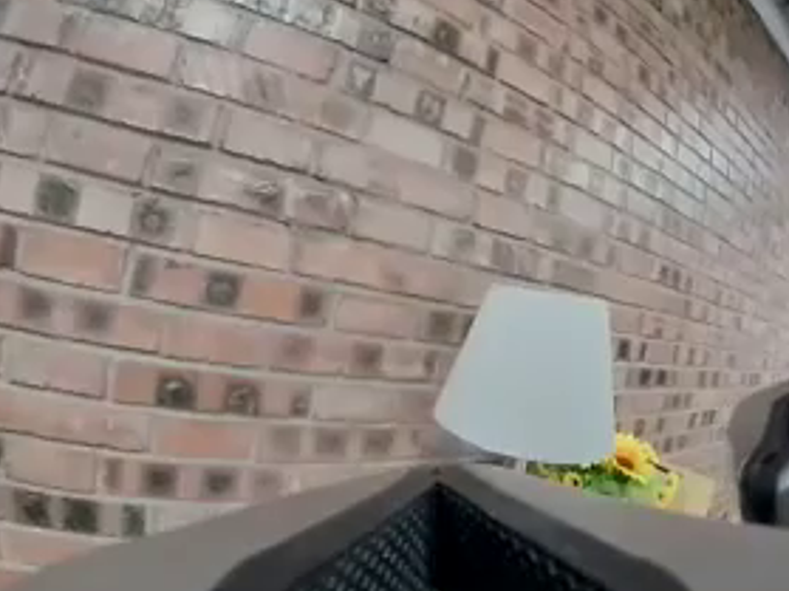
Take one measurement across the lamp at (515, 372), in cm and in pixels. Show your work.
Physical size ~ 17.0 cm
Endpoints: (454, 364), (611, 385)
Size in the image = sqrt((611 - 454)**2 + (385 - 364)**2) = 158 px
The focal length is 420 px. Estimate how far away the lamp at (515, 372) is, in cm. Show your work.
Distance = focal length * physical size / size in the image = 420 * 17.0 / 158 = 45.2 cm
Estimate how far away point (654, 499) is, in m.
0.53
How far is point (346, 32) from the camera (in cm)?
52.0
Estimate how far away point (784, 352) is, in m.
1.45
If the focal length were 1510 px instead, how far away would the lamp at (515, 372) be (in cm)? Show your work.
Distance = focal length * physical size / size in the image = 1510 * 17.0 / 158 = 162.5 cm
